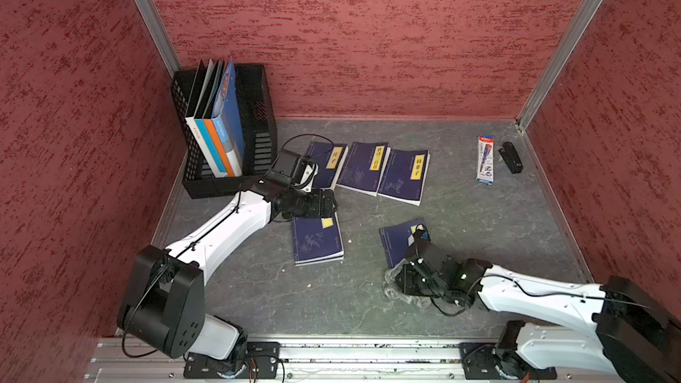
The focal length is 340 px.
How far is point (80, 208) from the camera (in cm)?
71.9
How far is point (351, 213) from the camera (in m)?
0.997
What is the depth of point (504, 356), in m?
0.667
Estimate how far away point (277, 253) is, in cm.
91.8
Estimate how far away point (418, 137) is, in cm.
118.5
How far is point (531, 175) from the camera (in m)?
1.094
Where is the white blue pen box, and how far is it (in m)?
(485, 170), 1.080 m
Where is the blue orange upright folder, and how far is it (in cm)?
(225, 126), 83.6 cm
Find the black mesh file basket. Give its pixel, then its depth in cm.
(223, 111), 80.7 cm
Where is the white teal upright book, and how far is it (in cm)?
(197, 126), 81.6 cm
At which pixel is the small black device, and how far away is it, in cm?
(508, 152), 109.5 cm
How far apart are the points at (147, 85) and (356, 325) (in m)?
0.850
